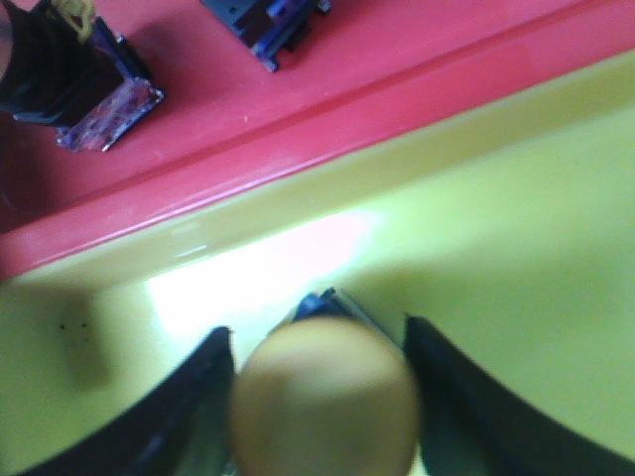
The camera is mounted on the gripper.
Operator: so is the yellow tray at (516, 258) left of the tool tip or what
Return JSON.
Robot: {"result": false}
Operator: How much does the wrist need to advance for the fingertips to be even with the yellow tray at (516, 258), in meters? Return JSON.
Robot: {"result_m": 0.049}
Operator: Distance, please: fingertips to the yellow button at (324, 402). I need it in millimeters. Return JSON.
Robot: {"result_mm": 26}
